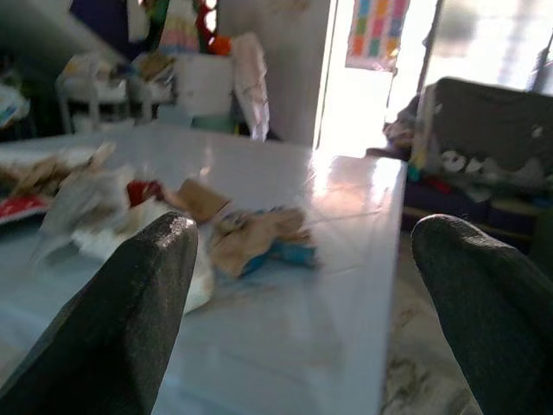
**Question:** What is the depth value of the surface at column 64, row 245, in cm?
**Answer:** Its depth is about 33.5 cm.

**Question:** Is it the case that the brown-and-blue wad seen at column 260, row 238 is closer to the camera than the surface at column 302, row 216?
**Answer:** yes

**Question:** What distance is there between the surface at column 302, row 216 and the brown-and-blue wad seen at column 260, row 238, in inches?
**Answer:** Somewhere around 3.0 in.

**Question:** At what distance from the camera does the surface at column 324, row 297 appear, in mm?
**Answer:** The surface at column 324, row 297 sits about 301 mm away.

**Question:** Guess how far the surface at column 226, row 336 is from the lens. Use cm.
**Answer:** Estimated at 24.6 cm.

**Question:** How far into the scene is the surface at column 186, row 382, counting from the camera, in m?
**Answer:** Roughly 0.207 m.

